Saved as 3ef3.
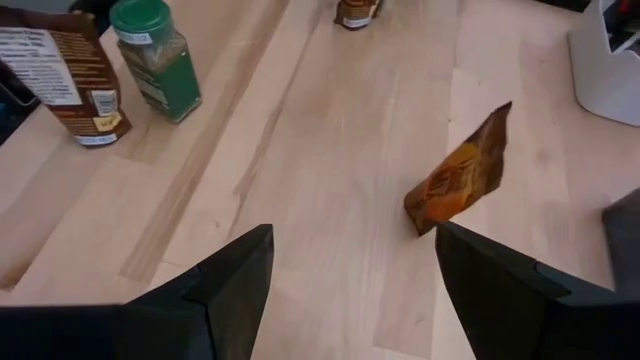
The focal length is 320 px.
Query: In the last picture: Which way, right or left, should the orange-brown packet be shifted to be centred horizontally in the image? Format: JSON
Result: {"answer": "left"}
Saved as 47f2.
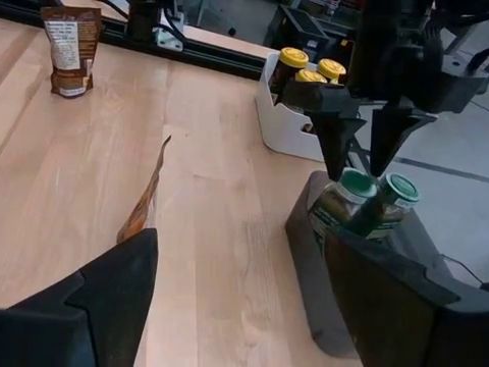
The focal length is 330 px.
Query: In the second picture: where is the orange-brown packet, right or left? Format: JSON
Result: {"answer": "left"}
